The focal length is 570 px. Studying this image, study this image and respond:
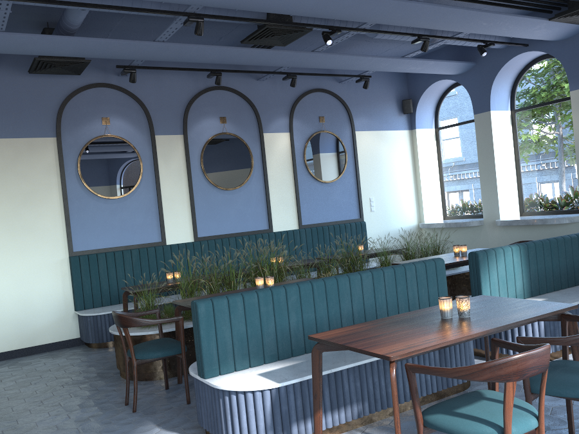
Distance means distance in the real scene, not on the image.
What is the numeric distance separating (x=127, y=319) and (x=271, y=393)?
1557 mm

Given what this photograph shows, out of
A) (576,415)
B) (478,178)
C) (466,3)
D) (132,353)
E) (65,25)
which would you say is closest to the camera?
(576,415)

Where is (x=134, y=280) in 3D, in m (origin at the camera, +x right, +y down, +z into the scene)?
(-2.07, 0.84, 7.57)

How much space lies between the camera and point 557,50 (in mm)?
7908

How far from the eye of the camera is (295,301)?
3960 millimetres

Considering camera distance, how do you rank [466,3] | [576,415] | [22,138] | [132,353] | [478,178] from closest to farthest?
1. [576,415]
2. [132,353]
3. [22,138]
4. [466,3]
5. [478,178]

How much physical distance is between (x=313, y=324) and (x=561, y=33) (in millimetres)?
5753

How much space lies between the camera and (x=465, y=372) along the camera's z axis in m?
2.42

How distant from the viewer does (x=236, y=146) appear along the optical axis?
27.9 feet

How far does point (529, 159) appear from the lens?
8.98 meters

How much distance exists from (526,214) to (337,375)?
257 inches

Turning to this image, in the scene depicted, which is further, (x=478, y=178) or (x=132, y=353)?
(x=478, y=178)

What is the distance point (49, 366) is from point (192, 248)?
8.26 ft

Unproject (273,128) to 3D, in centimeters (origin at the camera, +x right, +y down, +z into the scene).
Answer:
(-25, -138, 887)

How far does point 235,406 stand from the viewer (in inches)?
134

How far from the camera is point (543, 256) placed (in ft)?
17.7

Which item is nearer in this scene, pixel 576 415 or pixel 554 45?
pixel 576 415

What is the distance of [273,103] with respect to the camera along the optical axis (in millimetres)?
8892

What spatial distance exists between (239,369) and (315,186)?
5.77 meters

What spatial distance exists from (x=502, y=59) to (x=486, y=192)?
2.02m

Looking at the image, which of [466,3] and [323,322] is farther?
[466,3]

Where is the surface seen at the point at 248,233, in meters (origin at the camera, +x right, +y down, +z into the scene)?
(-0.62, 0.25, 8.54)

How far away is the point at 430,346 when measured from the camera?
2748mm
